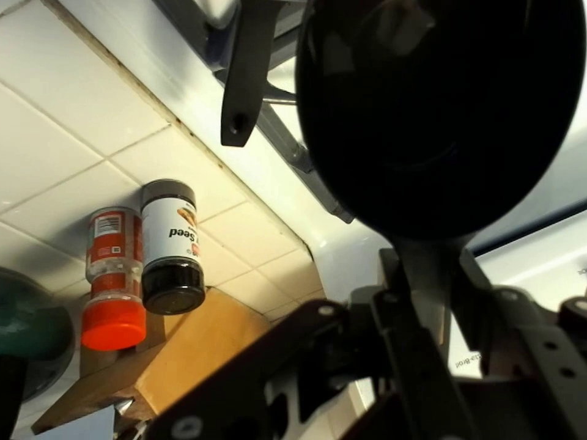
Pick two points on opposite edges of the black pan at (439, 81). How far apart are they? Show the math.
Actual size ≈ 8.3 cm
Edge pixels: (300, 120), (570, 120)
Size in pixels = 570 − 300 = 270 px
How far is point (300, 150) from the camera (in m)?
0.415
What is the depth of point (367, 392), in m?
0.410
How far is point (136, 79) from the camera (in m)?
0.315
